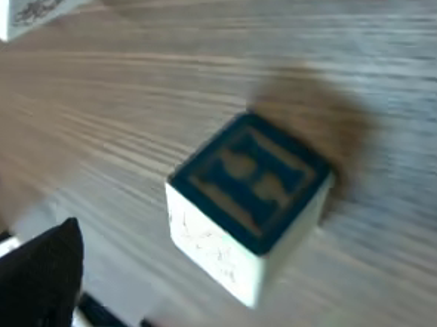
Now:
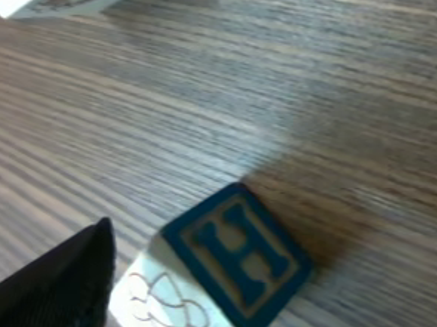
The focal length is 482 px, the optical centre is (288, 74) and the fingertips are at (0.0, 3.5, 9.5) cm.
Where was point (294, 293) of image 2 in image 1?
[309, 201]
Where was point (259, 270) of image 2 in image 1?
[272, 188]
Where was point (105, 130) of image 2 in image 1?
[146, 95]
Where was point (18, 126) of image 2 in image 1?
[99, 109]
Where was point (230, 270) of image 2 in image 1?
[239, 197]
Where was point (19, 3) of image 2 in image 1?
[5, 26]
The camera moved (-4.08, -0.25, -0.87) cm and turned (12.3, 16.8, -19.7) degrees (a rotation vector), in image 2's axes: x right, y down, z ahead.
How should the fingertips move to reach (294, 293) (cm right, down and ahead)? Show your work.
Same point in image 1: (309, 201)
Lens distortion: small
Corrected for the turn = (309, 201) rotated by (-12.3, -16.8, 19.7) degrees = (92, 301)
Shift in x = 92 - 294 = -202 px
Pixels from centre = 92 - 288 = -196 px
Depth = (focal length * move right - pixels from centre * move ahead) / shift = (482 * (-4.08) - (-196) * (-0.87)) / (-202) = (-1966.56 - 170.52) / (-202) = -2137.08 / (-202) = 10.6 cm
Right of the camera = (x - centre x) * depth / focal length = (294 - 288) * 10.6 / 482 = 0.1 cm
Down from the camera = (y - centre y) * depth / focal length = (293 - 74) * 10.6 / 482 = 4.8 cm
From the fingertips = (right, down, depth) - fingertips = (0.1, 4.8, 10.6) - (0.0, 3.5, 9.5) = (0.1, 1.3, 1.1) cm
Between the fingers? maybe
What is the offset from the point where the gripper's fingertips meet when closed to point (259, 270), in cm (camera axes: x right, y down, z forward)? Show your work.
Same point in image 1: (272, 188)
Lens distortion: small
Corrected for the turn = (272, 188) rotated by (-12.3, -16.8, 19.7) degrees = (56, 275)
Shift in x = 56 - 259 = -203 px
Pixels from centre = 56 - 288 = -232 px
Depth = (focal length * move right - pixels from centre * move ahead) / shift = (482 * (-4.08) - (-232) * (-0.87)) / (-203) = (-1966.56 - 201.84) / (-203) = -2168.4 / (-203) = 10.7 cm
Right of the camera = (x - centre x) * depth / focal length = (259 - 288) * 10.7 / 482 = -0.6 cm
Down from the camera = (y - centre y) * depth / focal length = (270 - 74) * 10.7 / 482 = 4.4 cm
From the fingertips = (right, down, depth) - fingertips = (-0.6, 4.4, 10.7) - (0.0, 3.5, 9.5) = (-0.6, 0.9, 1.2) cm
Between the fingers? maybe
